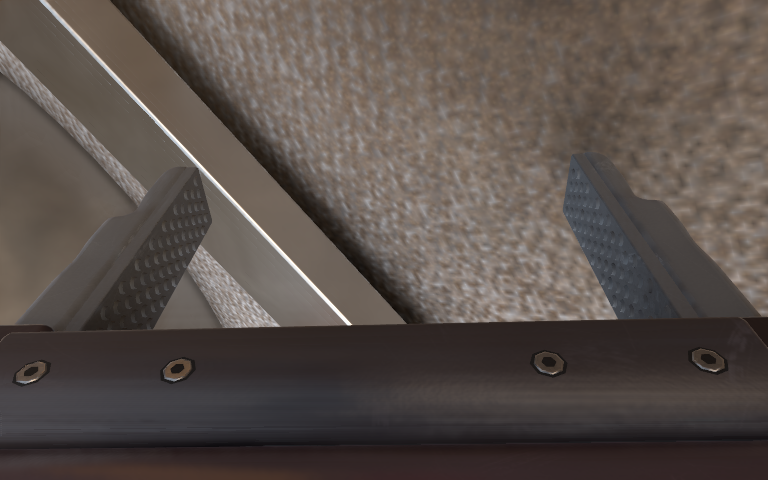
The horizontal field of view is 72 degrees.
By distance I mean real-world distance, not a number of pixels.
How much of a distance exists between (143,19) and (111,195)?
0.168 metres

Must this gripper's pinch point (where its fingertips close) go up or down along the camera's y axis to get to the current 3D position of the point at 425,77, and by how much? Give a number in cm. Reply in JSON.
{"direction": "up", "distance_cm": 4.1}

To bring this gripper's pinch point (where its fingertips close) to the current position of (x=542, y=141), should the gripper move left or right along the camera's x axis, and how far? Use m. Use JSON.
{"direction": "right", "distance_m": 0.053}

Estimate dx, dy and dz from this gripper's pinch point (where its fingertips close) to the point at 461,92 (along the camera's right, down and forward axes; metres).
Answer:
(0.027, -0.034, 0.017)

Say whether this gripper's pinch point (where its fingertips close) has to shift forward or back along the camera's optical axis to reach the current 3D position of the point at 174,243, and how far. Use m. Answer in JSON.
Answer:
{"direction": "back", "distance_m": 0.021}

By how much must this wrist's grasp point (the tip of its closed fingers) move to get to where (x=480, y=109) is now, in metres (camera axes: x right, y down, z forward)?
(0.033, -0.029, 0.017)

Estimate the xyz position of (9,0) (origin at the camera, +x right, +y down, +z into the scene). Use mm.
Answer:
(-160, -102, 226)

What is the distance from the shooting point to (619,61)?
0.147m

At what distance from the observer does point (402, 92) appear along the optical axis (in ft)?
0.635

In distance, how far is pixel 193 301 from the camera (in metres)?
0.419

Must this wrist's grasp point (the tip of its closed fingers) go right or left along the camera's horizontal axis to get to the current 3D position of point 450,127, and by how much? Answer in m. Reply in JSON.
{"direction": "right", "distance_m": 0.024}

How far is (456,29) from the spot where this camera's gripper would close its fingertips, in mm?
56

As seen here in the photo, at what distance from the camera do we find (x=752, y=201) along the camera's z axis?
5.95 inches

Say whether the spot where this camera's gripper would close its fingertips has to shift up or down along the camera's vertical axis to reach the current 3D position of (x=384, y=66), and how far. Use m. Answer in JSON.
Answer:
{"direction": "up", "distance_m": 0.047}

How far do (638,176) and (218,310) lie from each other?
35.3cm

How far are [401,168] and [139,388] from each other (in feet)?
0.528

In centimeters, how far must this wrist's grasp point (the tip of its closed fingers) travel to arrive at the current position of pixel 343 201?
9.2

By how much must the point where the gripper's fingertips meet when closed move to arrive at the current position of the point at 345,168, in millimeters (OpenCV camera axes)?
(-17, -16, 74)

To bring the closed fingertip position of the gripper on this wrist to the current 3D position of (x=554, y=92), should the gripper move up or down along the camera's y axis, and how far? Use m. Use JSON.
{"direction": "up", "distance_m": 0.030}

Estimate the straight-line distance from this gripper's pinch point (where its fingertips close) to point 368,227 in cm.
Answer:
9.3
